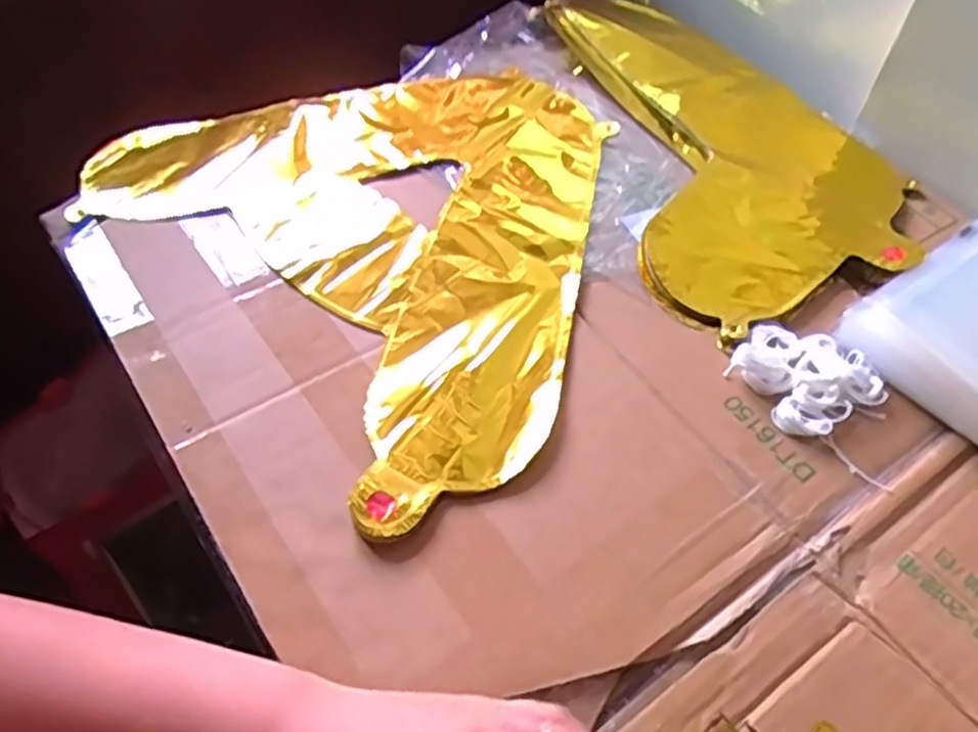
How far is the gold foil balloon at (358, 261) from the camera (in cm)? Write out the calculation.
Opposite edges: (65, 210), (592, 210)
Physical size ≈ 37.1 cm
Apparent size = 592 - 65 = 527 px
Focal length ≈ 770 px
Distance from the camera = focal length × physical size / apparent size = 770 × 37.1 / 527 = 54.2 cm
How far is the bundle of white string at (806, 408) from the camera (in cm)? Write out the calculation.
Opposite edges: (753, 327), (890, 491)
Physical size ≈ 12.7 cm
Apparent size = √((890 - 753)² + (491 - 327)²) = 214 px
Distance from the camera = focal length × physical size / apparent size = 770 × 12.7 / 214 = 45.7 cm
